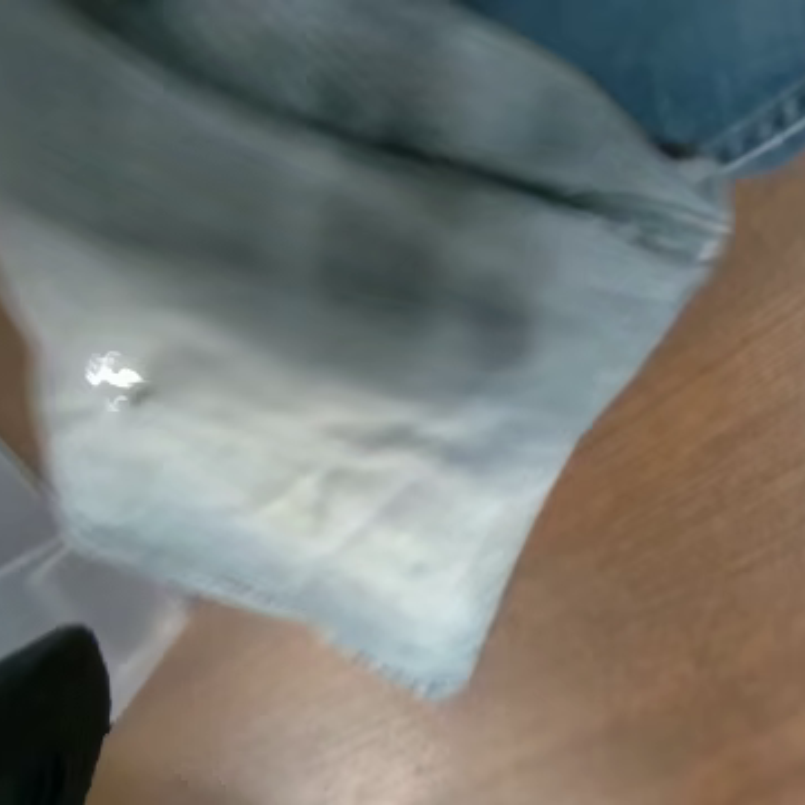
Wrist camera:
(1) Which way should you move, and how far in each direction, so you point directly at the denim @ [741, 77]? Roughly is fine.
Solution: Right 9 centimetres, up 7 centimetres
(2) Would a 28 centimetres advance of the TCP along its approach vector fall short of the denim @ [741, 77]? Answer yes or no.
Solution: No
